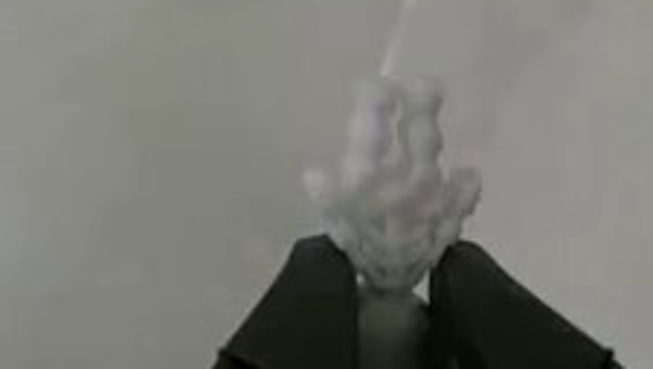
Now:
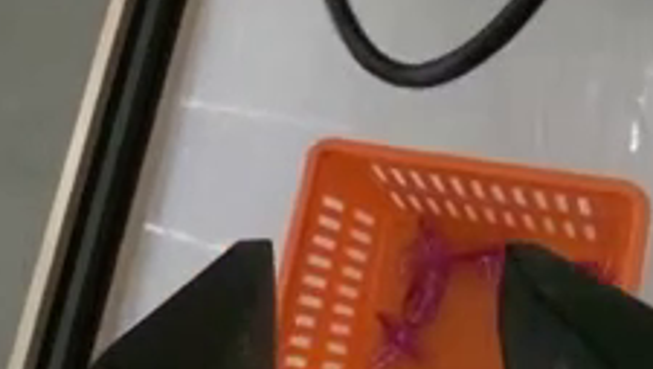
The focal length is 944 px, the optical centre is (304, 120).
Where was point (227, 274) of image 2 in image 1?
on the gripper
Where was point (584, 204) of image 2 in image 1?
out of view
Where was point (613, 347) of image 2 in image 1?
on the gripper
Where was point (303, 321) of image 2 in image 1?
out of view
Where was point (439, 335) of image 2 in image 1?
out of view
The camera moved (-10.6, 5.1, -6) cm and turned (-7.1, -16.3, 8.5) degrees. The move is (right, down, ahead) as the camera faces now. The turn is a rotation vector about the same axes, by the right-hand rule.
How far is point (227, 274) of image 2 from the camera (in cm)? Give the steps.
In image 1: it moves with the camera, so can't triangulate
Depth ≈ 9.5 cm
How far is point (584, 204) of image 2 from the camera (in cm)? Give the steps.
In image 1: out of view, so can't triangulate
Depth ≈ 29.8 cm
